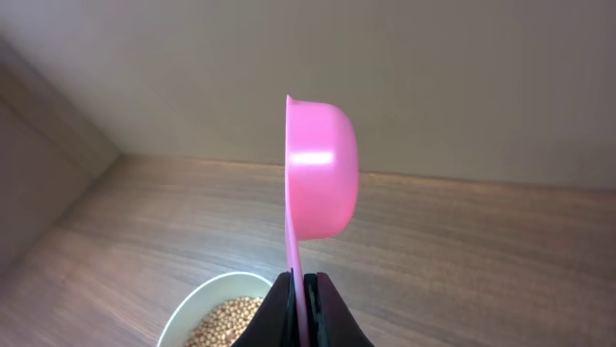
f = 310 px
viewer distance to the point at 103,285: 60.4 cm
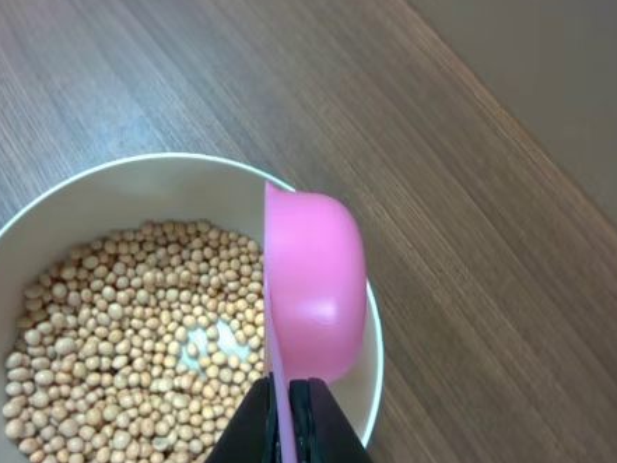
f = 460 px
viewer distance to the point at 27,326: 19.3 cm
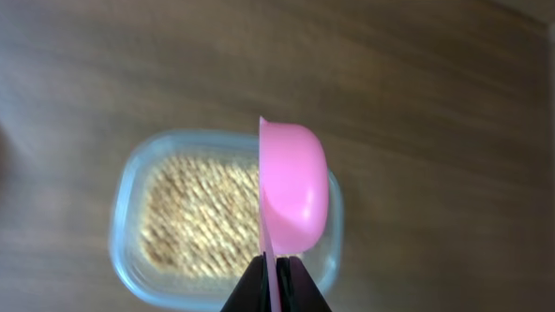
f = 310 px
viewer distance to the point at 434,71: 39.0 cm
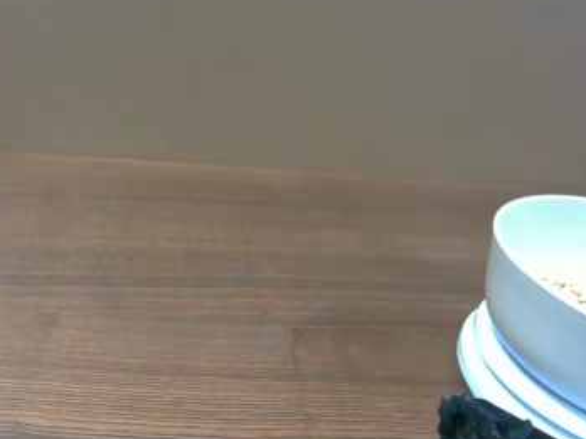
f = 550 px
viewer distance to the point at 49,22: 51.2 cm
